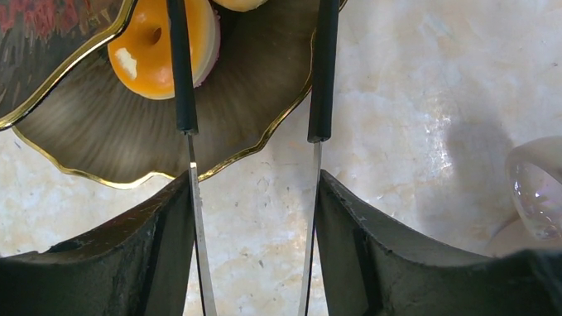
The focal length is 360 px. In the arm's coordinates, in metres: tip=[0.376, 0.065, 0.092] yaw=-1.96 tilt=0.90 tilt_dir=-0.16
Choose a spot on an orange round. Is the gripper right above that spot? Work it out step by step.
Orange round: pixel (140, 49)
Where the gripper would land: (291, 161)
Offset right in the picture ≈ -0.076 m
Offset up in the picture ≈ 0.064 m
Picture right, in the arm's axes = (cos(yaw), sin(yaw)) = (cos(-1.96), sin(-1.96)) = (-0.379, -0.925)
Picture up, in the arm's axes = (-sin(yaw), cos(yaw)) = (0.925, -0.379)
Move = offset right · picture right + offset up · picture up = -0.076 · (-0.379, -0.925) + 0.064 · (0.925, -0.379) = (0.088, 0.046) m
New position = tip + move = (0.376, 0.065) + (0.088, 0.046) = (0.464, 0.111) m
Length of the move = √(0.088² + 0.046²) = 0.099 m
Lined up (within 0.02 m)? 0.099 ≥ 0.02, so no
